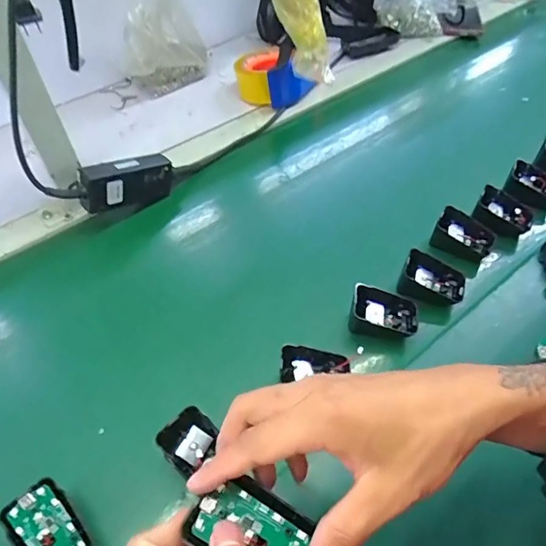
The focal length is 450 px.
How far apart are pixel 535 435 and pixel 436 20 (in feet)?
2.799

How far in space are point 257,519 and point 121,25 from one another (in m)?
0.700

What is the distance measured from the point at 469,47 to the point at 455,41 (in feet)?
0.121

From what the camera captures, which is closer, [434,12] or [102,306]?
[102,306]

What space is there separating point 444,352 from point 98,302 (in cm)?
47.1

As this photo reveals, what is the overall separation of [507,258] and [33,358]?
61.4 centimetres

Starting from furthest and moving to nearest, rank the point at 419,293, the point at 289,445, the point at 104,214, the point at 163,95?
the point at 163,95
the point at 104,214
the point at 419,293
the point at 289,445

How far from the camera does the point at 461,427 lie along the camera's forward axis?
224mm

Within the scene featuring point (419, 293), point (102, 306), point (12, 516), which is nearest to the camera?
point (12, 516)

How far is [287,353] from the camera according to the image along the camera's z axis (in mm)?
422

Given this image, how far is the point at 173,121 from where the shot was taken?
0.741 m

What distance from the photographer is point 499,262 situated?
1.744 feet

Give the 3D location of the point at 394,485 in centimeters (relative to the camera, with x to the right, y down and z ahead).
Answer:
(6.0, 10.4, 22.1)

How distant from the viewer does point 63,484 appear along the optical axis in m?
0.572

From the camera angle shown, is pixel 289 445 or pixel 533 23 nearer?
pixel 289 445

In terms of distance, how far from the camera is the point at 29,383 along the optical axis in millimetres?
587

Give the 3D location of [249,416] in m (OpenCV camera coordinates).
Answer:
(-0.014, 0.083, 0.259)

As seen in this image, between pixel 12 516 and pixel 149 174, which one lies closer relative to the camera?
pixel 12 516

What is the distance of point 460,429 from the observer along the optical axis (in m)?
0.224

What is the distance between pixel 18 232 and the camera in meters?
0.569

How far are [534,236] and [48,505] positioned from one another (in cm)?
57.9

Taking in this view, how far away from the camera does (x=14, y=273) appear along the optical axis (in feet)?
1.808

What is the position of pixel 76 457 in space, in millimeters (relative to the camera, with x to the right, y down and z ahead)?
(-261, 244, 596)
